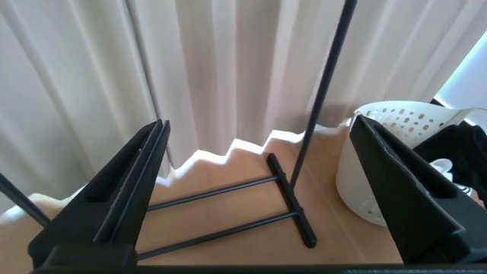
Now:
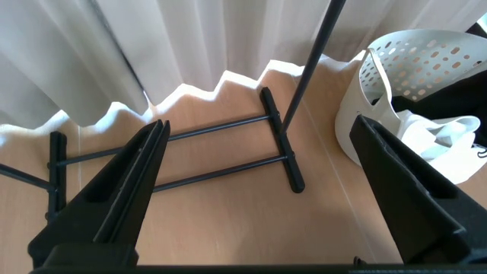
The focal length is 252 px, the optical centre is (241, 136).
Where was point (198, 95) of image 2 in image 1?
[211, 160]
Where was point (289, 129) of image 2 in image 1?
[296, 188]
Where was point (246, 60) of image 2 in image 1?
[253, 128]
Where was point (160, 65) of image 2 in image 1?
[183, 134]
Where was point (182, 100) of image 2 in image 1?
[197, 165]
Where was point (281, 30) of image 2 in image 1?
[281, 105]
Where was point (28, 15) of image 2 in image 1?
[93, 96]
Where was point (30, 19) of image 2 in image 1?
[93, 99]
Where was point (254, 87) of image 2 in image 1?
[260, 153]
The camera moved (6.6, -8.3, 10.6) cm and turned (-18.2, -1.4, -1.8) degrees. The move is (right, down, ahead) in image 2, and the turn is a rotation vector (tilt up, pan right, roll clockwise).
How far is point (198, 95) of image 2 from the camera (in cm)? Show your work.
In image 1: (211, 160)
Lens distortion: small
With the camera's turn undone = (211, 160) rotated by (18.2, 1.4, 1.8) degrees = (217, 78)
Shift in x = 217 - 198 = 19 px
Pixels from centre = 217 - 241 = -24 px
Depth = (focal length · move right - pixels from centre · move ahead) / shift = (252 · 6.6 - (-24) · 10.6) / 19 = (1663.2 - (-254.4)) / 19 = 1917.6 / 19 = 100.9 cm
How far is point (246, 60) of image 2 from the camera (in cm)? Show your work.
In image 1: (253, 128)
Lens distortion: small
With the camera's turn undone = (253, 128) rotated by (18.2, 1.4, 1.8) degrees = (262, 45)
Shift in x = 262 - 246 = 16 px
Pixels from centre = 262 - 241 = 21 px
Depth = (focal length · move right - pixels from centre · move ahead) / shift = (252 · 6.6 - 21 · 10.6) / 16 = (1663.2 - 222.6) / 16 = 1440.6 / 16 = 90.0 cm
